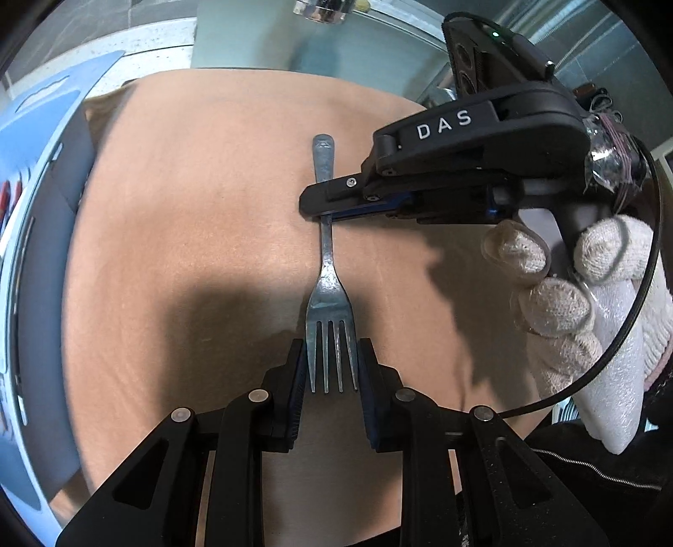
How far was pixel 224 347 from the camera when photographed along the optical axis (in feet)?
0.396

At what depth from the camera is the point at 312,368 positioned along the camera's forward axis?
12.0 centimetres

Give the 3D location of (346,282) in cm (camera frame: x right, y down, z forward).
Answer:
(0.8, 0.2, 15.4)

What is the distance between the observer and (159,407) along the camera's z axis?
0.327ft

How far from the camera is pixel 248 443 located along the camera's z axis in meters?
0.055

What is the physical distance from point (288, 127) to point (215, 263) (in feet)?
0.401

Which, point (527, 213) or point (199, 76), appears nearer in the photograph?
point (527, 213)

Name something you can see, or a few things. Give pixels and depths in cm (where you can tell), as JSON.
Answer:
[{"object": "tan cloth", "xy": [189, 252], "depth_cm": 12.8}, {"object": "white knitted glove", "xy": [589, 294]}]

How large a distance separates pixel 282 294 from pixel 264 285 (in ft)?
0.036

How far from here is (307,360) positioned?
120mm

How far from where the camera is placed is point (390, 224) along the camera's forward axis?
179 mm

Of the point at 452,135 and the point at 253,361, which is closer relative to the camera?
the point at 452,135

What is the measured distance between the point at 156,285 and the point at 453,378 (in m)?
0.200

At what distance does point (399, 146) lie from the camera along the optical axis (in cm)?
8.8

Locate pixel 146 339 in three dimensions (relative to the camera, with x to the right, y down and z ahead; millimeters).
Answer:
(-98, 32, 108)

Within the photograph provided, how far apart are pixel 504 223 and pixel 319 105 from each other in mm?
189

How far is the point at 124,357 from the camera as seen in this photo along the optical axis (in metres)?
0.100

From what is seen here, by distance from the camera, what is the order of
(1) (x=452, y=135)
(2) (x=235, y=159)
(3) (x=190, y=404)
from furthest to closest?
(2) (x=235, y=159) → (3) (x=190, y=404) → (1) (x=452, y=135)
